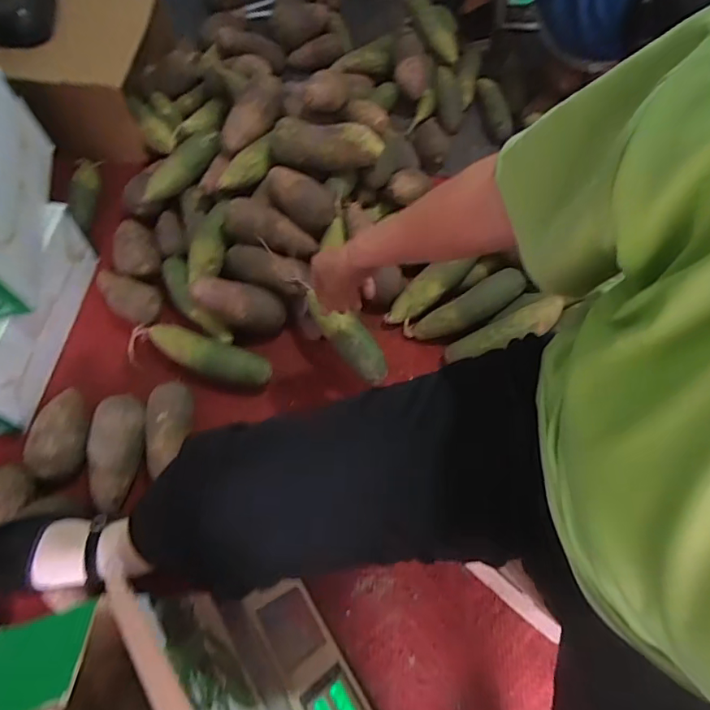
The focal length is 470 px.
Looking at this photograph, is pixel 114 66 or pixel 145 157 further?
pixel 114 66

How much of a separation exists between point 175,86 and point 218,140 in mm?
459

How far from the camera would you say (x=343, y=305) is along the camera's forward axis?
0.622 metres

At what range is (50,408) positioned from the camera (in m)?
0.696

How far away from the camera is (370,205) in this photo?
0.925 m

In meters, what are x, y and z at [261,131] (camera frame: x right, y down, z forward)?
(-0.165, -0.398, 0.831)

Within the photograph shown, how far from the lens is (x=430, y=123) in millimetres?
1039

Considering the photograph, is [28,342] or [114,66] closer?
[28,342]

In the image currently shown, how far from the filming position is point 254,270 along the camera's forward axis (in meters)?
0.795

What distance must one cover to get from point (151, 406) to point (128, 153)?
0.604 meters

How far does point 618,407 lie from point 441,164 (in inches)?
34.70

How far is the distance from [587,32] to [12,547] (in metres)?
1.224

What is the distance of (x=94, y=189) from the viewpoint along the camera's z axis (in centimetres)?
91.5

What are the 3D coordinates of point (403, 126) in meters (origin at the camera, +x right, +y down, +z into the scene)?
(0.114, -0.532, 1.076)

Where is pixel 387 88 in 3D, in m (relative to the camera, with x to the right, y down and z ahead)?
(0.074, -0.601, 1.048)

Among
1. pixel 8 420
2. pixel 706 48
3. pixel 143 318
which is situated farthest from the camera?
pixel 143 318

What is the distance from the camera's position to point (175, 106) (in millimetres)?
1032

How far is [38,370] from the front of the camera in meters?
0.753

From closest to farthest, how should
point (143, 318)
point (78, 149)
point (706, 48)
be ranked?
point (706, 48) < point (143, 318) < point (78, 149)

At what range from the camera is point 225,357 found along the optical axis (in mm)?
742

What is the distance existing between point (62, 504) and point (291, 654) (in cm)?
35.5

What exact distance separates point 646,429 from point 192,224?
848 mm

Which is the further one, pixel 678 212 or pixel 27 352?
pixel 27 352
